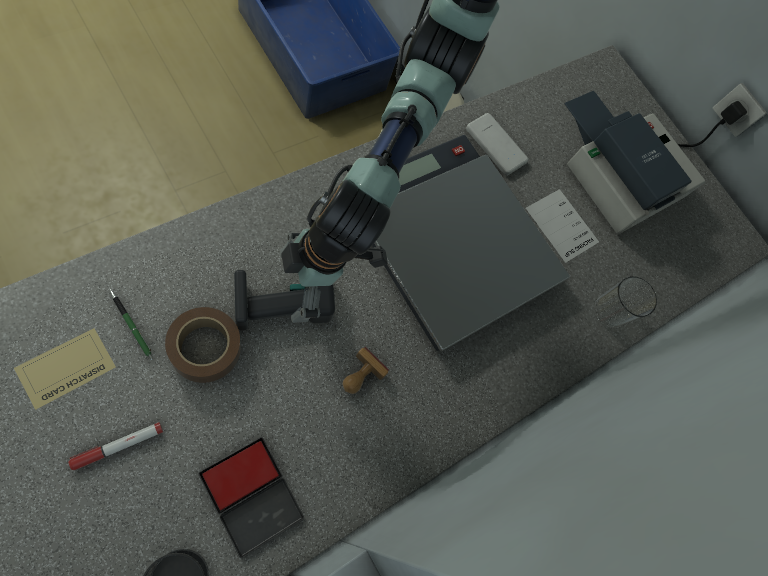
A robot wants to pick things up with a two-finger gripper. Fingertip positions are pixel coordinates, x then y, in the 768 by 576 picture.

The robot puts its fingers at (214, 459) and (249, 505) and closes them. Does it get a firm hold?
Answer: Yes

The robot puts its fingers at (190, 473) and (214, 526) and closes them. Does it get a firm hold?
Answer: No

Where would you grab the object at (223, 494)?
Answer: [[227, 452], [251, 504]]

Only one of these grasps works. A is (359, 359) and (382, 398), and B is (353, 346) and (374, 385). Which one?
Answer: B

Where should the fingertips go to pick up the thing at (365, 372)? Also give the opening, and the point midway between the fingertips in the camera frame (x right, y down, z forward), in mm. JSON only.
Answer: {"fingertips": [[350, 367], [369, 383]], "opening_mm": 43, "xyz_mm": [-42, 152, 1016]}

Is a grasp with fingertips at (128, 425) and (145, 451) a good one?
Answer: Yes

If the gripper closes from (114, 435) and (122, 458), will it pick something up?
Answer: Yes

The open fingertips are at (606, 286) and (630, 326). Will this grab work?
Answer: Yes

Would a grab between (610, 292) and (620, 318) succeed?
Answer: No

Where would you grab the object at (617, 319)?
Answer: [[605, 284], [625, 327]]

